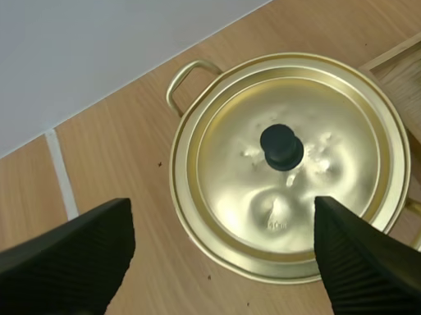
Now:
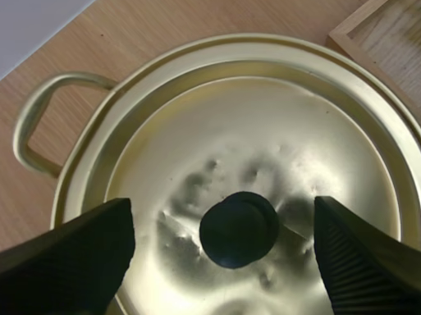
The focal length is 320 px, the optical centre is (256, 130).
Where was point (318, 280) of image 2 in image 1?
[322, 191]
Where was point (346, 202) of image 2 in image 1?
[347, 149]
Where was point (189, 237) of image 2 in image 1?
[249, 155]
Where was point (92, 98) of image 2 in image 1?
[195, 94]
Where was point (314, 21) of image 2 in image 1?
[351, 63]
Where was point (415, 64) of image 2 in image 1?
[417, 96]
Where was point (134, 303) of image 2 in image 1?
[209, 193]
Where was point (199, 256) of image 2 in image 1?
[254, 166]
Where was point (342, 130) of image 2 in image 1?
[351, 111]
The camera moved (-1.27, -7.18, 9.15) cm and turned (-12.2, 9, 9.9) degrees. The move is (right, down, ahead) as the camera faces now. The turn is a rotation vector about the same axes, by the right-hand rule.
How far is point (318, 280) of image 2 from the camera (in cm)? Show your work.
Match in image 1: (322, 191)
Lens distortion: small
Corrected for the turn = (322, 191) rotated by (12.2, -9, -9.9) degrees = (274, 114)
Disparity in y = 114 − 280 = -166 px
Pixels from centre = 114 − 130 = -16 px
Depth = (focal length × move down − pixels from centre × move ahead) / disparity = (320 × (-7.18) − (-16) × 9.15) / (-166) = (-2297.6 − (-146.4)) / (-166) = -2151.2 / (-166) = 13.0 cm
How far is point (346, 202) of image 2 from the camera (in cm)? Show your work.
Match in image 1: (347, 149)
Lens distortion: small
Corrected for the turn = (347, 149) rotated by (12.2, -9, -9.9) degrees = (292, 70)
Disparity in y = 70 − 202 = -132 px
Pixels from centre = 70 − 130 = -60 px
Depth = (focal length × move down − pixels from centre × move ahead) / disparity = (320 × (-7.18) − (-60) × 9.15) / (-132) = (-2297.6 − (-549)) / (-132) = -1748.6 / (-132) = 13.2 cm
